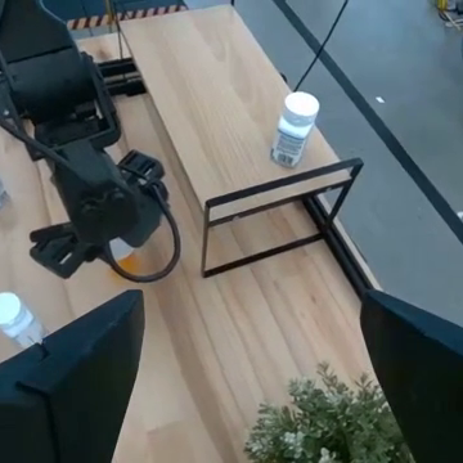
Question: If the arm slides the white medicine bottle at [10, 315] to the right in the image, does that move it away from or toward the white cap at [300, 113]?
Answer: Toward

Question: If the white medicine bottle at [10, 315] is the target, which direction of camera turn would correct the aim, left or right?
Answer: Left

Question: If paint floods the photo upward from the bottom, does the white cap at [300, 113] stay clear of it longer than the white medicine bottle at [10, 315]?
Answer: Yes

